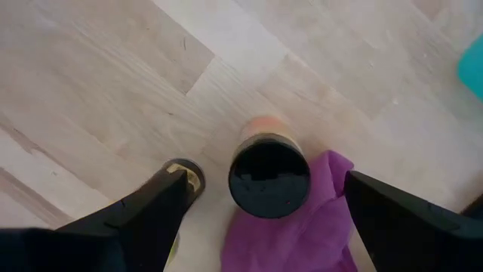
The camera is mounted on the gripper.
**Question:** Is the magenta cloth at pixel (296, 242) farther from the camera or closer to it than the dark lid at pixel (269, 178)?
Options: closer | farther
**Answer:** farther

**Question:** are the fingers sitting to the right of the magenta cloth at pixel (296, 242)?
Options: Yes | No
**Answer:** No

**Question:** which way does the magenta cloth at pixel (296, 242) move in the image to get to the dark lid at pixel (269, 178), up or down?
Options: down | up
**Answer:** up

